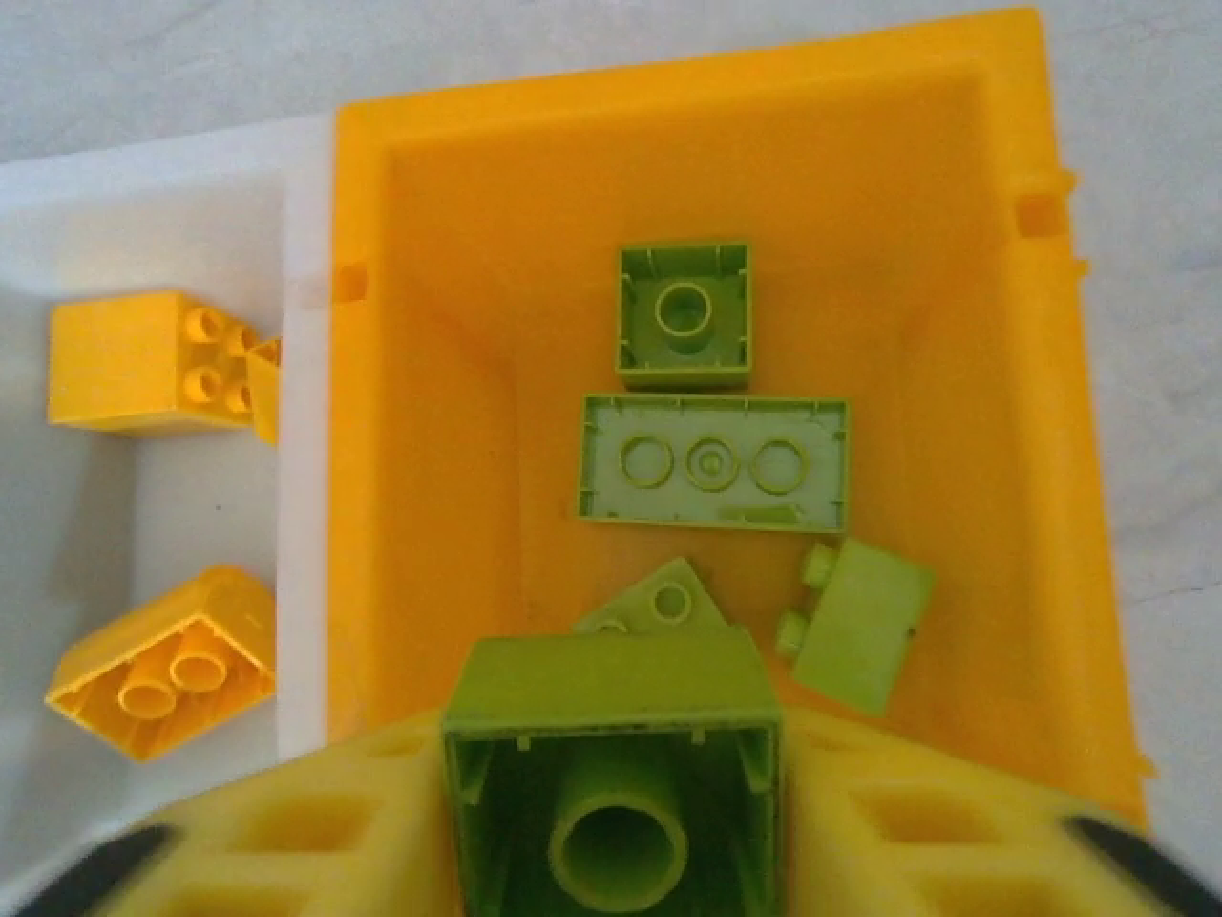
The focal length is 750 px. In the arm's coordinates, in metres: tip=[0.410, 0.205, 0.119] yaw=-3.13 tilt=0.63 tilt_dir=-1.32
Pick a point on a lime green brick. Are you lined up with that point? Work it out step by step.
Lime green brick: at (611, 711)
Spot straight below the gripper: (614, 744)
Offset right in the image ≈ 0.003 m
Offset up in the image ≈ 0.007 m
Image right, in the arm's axes = (cos(yaw), sin(yaw)) = (cos(-3.13), sin(-3.13)) = (-1.000, -0.012)
Image up, in the arm's axes = (-sin(yaw), cos(yaw)) = (0.012, -1.000)
Move = offset right × image right + offset up × image up = 0.003 × (-1.000, -0.012) + 0.007 × (0.012, -1.000) = (-0.003, -0.007) m
New position = tip + move = (0.410, 0.205) + (-0.003, -0.007) = (0.407, 0.198) m
Length of the move = √((-0.003)² + (-0.007)²) = 0.008 m
Lined up (within 0.02 m)? 0.008 < 0.02, so yes
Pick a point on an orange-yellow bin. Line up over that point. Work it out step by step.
Orange-yellow bin: at (1032, 476)
Spot straight below the gripper: (614, 744)
Offset right in the image ≈ 0.058 m
Offset up in the image ≈ 0.033 m
Image right, in the arm's axes = (cos(yaw), sin(yaw)) = (cos(-3.13), sin(-3.13)) = (-1.000, -0.012)
Image up, in the arm's axes = (-sin(yaw), cos(yaw)) = (0.012, -1.000)
Move = offset right × image right + offset up × image up = 0.058 × (-1.000, -0.012) + 0.033 × (0.012, -1.000) = (-0.058, -0.034) m
New position = tip + move = (0.410, 0.205) + (-0.058, -0.034) = (0.352, 0.171) m
Length of the move = √((-0.058)² + (-0.034)²) = 0.067 m
Lined up to begin with (within 0.02 m)? 0.067 ≥ 0.02, so no
